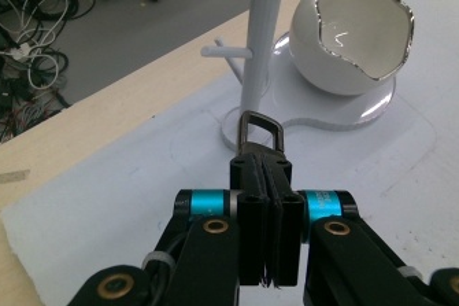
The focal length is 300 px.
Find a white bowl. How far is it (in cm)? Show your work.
Location: (351, 34)
Edges: (291, 47), (410, 47)
Apparent size = 410 - 291 = 119 px
Physical size ≈ 13.3 cm
Depth = focal length · physical size / apparent size = 300 · 13.3 / 119 = 33.5 cm
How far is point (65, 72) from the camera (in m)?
1.192
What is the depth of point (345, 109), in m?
0.363
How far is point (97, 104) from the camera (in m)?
0.389
